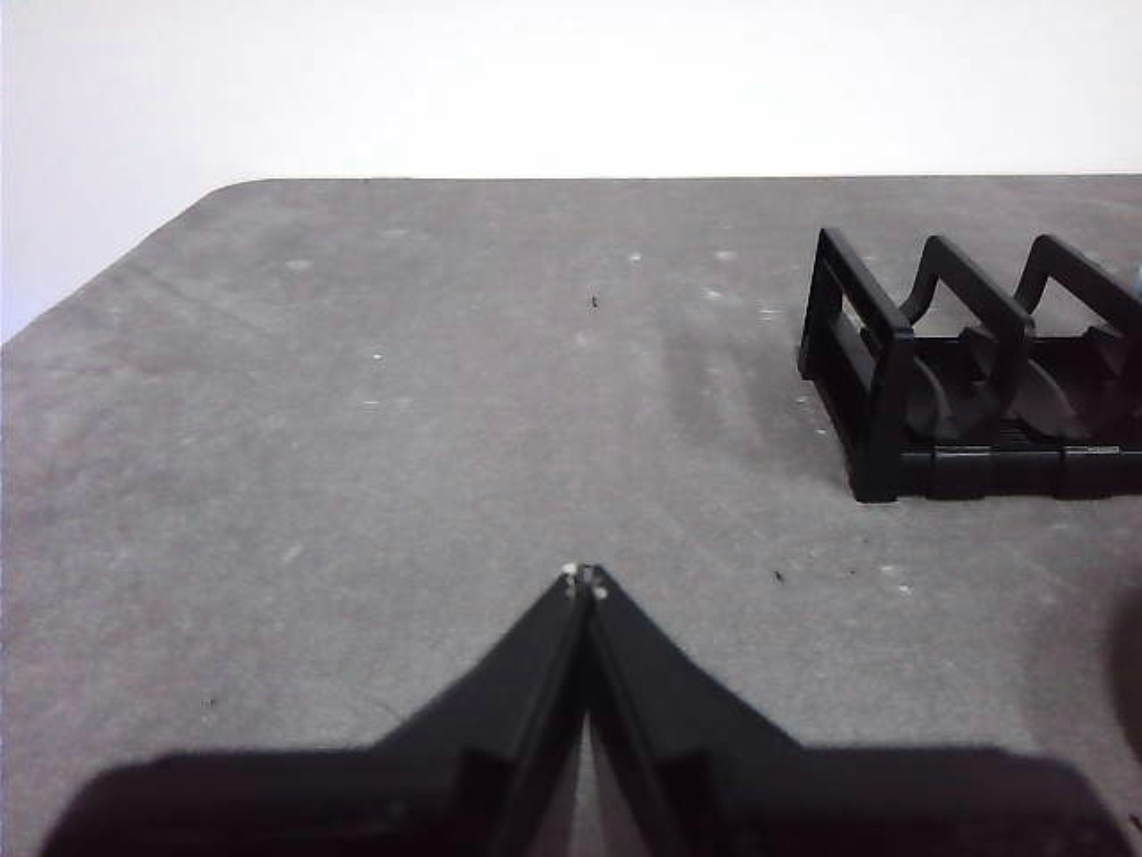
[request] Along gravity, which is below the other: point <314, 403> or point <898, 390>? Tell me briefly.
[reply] It's point <314, 403>.
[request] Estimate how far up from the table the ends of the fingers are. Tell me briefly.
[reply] The drop is 11.5 cm.
